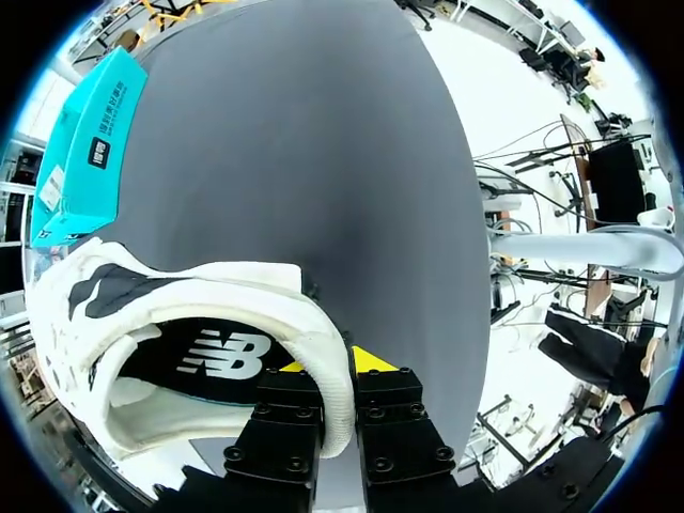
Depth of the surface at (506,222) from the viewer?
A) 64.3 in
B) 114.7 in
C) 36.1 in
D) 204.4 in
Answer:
C
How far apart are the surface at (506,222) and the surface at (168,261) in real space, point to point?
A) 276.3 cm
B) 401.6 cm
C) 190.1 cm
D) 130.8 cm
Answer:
D
